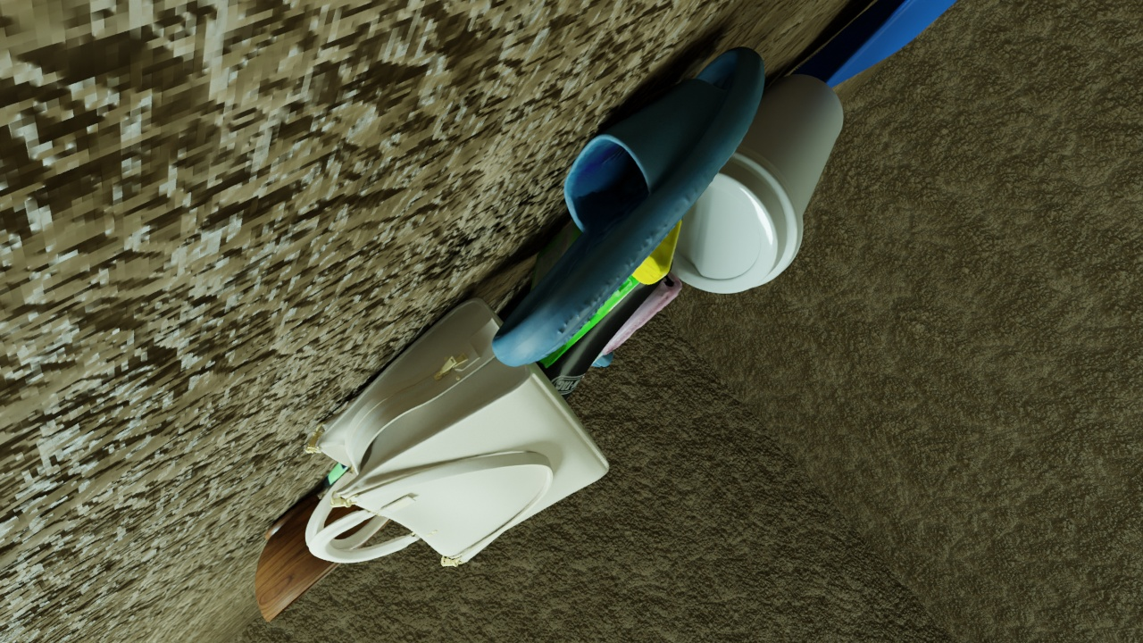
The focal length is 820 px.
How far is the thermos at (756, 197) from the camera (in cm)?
70.6
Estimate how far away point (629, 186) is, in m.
0.401
